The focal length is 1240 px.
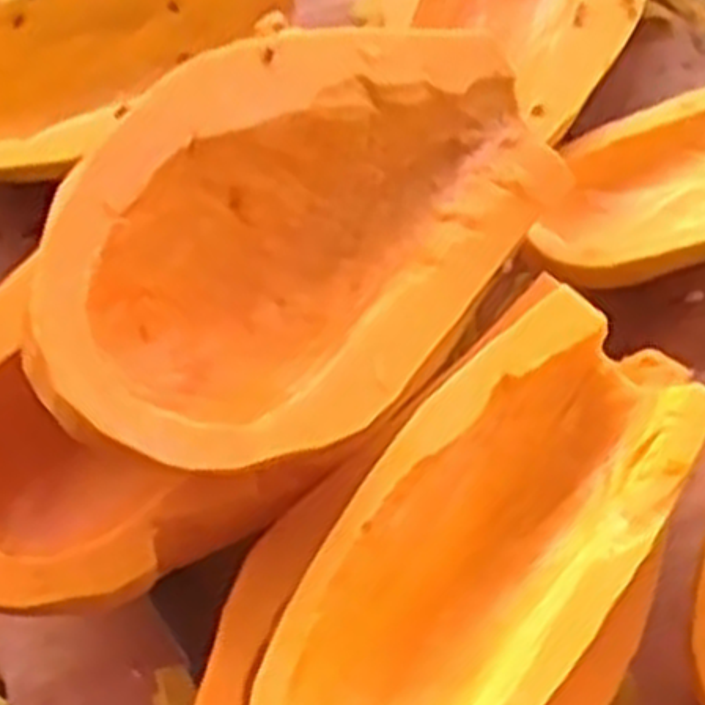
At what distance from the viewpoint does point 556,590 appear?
0.438 meters

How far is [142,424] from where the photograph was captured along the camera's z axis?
0.392 metres

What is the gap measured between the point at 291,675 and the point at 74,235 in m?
0.162

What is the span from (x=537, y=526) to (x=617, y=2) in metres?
0.322

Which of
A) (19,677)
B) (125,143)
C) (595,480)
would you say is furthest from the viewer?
(19,677)

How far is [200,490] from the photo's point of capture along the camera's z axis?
451mm

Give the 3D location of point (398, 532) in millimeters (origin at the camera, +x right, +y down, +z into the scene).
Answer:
(17, 66, 449)

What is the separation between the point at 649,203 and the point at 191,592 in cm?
30.7

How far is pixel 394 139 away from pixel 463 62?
5.0cm

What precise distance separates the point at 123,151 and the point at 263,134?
0.071 meters

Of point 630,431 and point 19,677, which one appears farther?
point 19,677

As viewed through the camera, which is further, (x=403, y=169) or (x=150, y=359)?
(x=403, y=169)

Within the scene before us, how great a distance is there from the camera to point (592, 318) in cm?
47.5

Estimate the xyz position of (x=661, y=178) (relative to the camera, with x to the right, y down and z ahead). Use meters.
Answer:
(0.161, -0.089, 0.651)

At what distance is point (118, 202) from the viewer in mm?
422

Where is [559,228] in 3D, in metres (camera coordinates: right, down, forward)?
(0.101, -0.060, 0.613)

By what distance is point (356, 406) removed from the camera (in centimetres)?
44.1

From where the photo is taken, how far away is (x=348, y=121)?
1.661ft

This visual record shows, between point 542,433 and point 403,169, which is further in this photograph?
point 403,169

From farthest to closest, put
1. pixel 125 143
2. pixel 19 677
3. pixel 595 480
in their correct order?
pixel 19 677
pixel 595 480
pixel 125 143

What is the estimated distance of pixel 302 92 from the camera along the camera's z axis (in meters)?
0.489

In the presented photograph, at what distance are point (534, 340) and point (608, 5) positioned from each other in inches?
10.88

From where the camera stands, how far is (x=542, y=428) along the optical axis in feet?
1.574
